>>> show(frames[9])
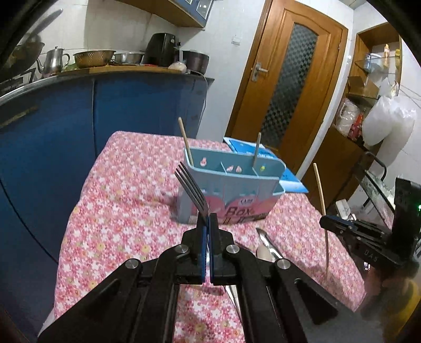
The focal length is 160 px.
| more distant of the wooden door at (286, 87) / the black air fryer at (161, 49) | the wooden door |
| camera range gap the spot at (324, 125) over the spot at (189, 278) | 116.4 centimeters |
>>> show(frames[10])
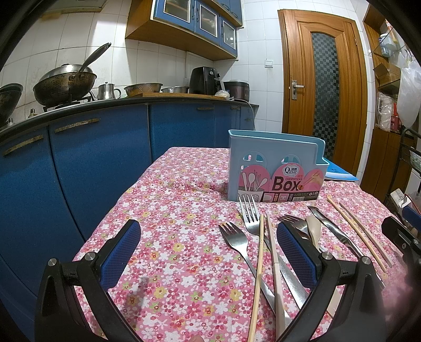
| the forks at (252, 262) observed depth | 15.0 centimeters |
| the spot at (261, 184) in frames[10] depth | 25.1 centimeters |
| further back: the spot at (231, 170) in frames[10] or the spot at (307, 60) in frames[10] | the spot at (307, 60) in frames[10] |
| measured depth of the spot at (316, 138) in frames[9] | 132.5 centimeters |
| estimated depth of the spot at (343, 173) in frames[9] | 87.4 centimeters |
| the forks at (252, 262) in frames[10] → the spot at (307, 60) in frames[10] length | 159.2 centimeters |
